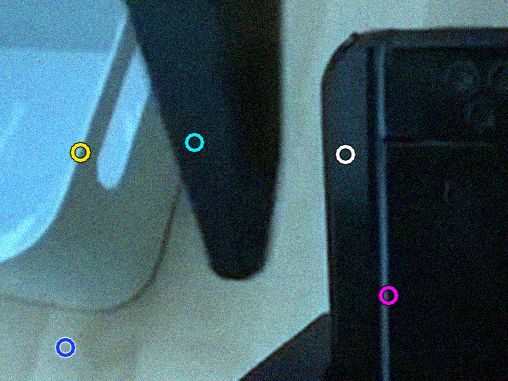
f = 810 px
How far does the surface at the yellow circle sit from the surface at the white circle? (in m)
0.210
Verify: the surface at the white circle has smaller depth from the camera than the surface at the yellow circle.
Yes.
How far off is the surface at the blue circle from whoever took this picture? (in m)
0.345
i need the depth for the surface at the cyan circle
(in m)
0.088
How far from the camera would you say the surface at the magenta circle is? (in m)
0.079
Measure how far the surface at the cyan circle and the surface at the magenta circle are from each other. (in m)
0.027
